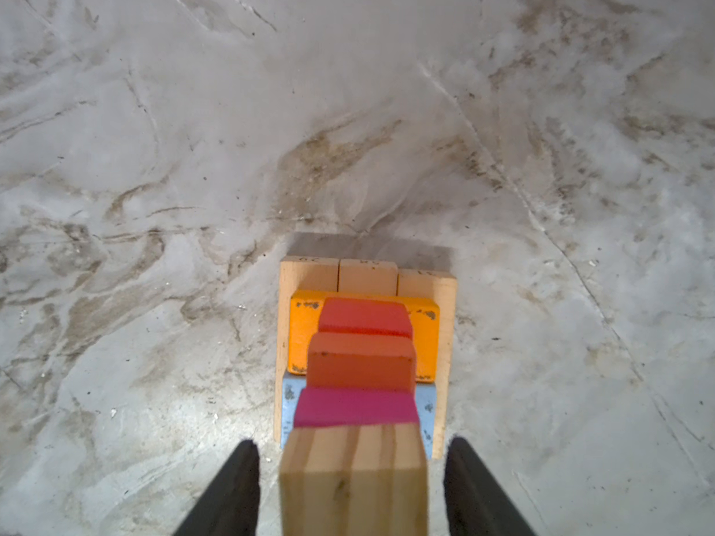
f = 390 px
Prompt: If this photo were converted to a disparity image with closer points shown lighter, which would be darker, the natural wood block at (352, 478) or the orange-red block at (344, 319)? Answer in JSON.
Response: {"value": "the orange-red block"}

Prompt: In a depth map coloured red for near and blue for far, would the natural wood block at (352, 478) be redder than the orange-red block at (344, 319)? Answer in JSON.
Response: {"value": "yes"}

